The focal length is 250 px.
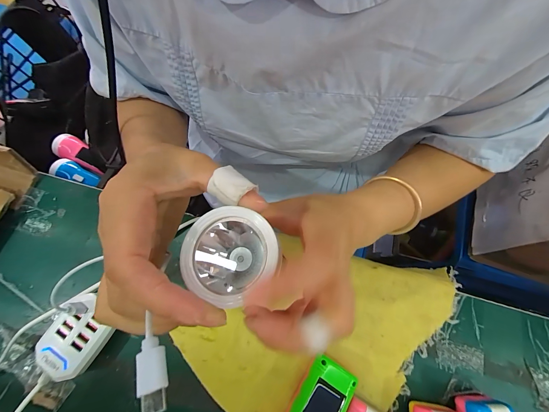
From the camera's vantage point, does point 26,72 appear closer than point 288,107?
No

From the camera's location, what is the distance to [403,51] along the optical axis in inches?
6.40

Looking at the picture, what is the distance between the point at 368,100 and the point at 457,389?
11.51 inches

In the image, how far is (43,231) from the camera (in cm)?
30.0

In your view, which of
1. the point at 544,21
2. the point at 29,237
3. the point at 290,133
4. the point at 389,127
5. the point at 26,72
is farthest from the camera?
the point at 26,72

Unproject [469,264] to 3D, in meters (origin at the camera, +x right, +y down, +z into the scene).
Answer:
(0.375, 0.112, 0.484)

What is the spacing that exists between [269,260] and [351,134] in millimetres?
155

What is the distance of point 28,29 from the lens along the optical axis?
1.749 ft

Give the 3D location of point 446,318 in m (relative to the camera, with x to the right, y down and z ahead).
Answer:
(0.184, 0.120, 0.269)

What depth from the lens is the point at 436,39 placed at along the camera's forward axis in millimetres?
153

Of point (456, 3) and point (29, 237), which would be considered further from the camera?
point (29, 237)

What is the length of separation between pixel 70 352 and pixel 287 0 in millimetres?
338

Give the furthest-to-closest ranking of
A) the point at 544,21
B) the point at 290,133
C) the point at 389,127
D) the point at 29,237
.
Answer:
the point at 29,237 > the point at 290,133 > the point at 389,127 > the point at 544,21

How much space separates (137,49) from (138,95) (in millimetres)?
59

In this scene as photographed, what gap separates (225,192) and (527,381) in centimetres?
35.6

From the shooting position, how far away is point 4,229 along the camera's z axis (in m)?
0.295

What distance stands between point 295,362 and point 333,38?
276 millimetres

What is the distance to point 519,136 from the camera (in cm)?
22.1

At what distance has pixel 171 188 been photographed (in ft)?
0.466

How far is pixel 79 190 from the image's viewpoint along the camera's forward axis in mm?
314

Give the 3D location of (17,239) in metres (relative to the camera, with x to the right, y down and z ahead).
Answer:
(-0.305, 0.039, 0.298)

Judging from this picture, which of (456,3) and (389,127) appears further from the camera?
(389,127)

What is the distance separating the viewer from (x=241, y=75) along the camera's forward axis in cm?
18.2
